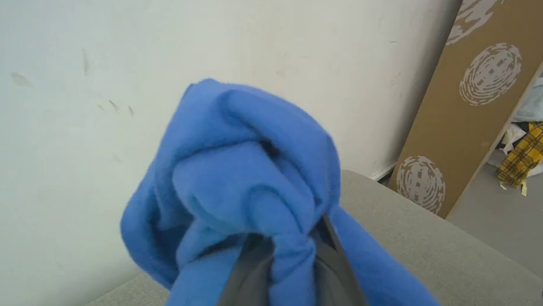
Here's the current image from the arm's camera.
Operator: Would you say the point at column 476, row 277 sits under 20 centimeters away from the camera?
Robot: Nope.
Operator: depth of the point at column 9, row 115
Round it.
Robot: Around 32 centimeters.
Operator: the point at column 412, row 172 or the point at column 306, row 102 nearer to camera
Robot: The point at column 306, row 102.
